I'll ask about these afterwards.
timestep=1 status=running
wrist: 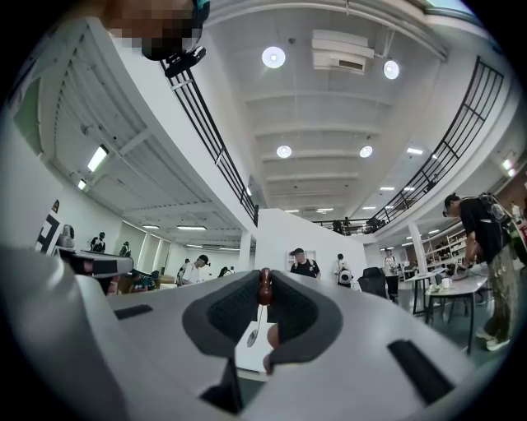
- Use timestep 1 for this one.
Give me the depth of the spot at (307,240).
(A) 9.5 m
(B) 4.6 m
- (B) 4.6 m
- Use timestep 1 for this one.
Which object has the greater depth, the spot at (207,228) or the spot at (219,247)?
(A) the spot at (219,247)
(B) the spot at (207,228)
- (A) the spot at (219,247)
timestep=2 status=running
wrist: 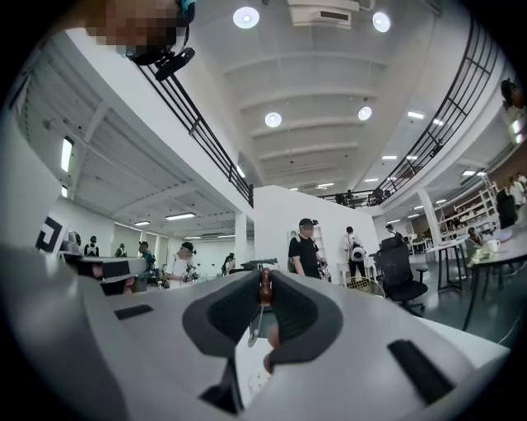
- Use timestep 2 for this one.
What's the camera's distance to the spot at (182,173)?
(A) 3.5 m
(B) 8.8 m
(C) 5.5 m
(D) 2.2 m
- (D) 2.2 m
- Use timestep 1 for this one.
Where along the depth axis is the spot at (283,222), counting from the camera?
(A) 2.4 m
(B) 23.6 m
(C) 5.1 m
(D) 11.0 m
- (C) 5.1 m
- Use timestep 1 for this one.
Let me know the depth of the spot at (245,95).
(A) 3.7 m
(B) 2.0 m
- (A) 3.7 m
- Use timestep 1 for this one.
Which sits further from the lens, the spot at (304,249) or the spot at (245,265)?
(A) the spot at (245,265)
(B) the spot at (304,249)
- (B) the spot at (304,249)
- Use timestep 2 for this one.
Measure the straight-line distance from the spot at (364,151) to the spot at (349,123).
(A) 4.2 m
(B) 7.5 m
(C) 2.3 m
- (C) 2.3 m
